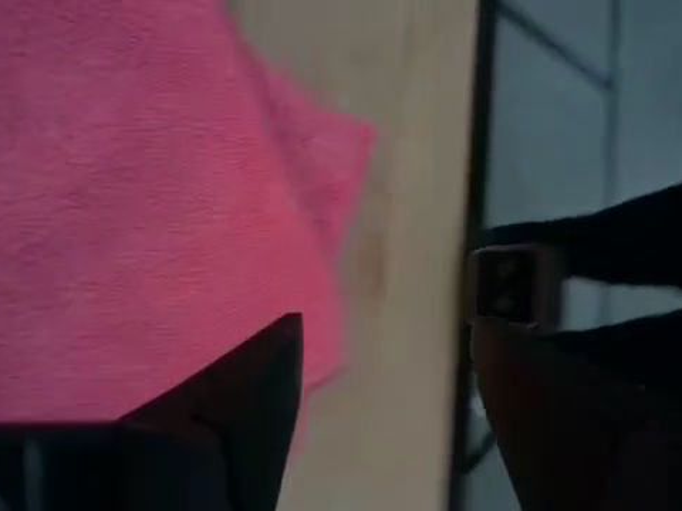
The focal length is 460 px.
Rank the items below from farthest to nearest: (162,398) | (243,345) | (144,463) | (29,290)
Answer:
(29,290) > (243,345) > (162,398) > (144,463)

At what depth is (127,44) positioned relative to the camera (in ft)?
0.54

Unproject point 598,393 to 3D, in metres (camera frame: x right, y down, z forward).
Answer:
(0.038, 0.021, 0.067)

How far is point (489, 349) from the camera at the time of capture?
0.309ft

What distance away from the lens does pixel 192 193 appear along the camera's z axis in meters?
0.17

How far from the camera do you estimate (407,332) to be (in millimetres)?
242

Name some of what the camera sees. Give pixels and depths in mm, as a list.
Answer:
- pink cloth [81, 199]: 156 mm

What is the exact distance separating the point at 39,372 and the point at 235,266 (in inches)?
2.93

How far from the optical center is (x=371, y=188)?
9.11 inches

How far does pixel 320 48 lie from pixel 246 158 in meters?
0.07

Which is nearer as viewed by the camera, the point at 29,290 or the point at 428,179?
the point at 29,290

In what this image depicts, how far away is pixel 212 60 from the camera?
0.18m

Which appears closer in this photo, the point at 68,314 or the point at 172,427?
the point at 172,427

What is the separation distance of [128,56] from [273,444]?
0.489 feet

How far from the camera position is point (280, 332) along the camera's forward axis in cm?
9.2

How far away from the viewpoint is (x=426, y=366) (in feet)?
0.82

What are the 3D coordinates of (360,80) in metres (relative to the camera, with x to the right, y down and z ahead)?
(0.010, -0.087, 0.229)

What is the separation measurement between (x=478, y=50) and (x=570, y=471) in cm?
27.2
